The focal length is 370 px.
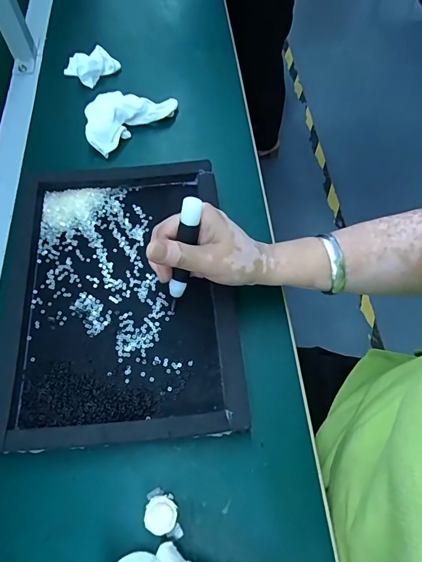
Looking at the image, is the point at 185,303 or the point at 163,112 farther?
the point at 163,112

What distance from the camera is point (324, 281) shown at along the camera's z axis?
35.1 cm

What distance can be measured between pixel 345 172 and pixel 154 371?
1.535 m

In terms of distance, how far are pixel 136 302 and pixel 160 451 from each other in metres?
0.141

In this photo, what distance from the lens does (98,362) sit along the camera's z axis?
1.132ft

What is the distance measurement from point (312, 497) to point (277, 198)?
3.923 feet

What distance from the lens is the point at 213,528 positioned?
29.9 centimetres

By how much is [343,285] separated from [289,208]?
3.512ft

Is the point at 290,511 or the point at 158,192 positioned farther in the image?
the point at 158,192

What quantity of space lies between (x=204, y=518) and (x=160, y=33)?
71.1cm

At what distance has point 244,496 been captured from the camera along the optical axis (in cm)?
31.4

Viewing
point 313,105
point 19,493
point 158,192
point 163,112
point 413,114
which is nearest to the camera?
point 19,493

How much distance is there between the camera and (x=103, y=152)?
47.8 cm

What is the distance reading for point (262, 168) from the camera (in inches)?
58.94

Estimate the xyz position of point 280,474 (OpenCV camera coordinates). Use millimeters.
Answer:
(61, 170, 327)

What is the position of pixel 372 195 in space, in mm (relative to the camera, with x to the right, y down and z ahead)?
(717, -380, 1657)

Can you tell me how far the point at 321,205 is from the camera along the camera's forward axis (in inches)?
55.95

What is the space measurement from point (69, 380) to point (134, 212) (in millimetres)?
198

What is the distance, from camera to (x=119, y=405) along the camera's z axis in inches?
12.77

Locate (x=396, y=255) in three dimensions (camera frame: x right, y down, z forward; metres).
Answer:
(0.168, -0.023, 0.338)

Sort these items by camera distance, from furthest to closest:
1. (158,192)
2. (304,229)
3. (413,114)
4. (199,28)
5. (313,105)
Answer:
(313,105) > (413,114) > (304,229) > (199,28) > (158,192)

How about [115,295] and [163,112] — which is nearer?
[115,295]

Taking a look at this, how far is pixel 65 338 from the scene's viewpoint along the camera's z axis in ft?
1.170
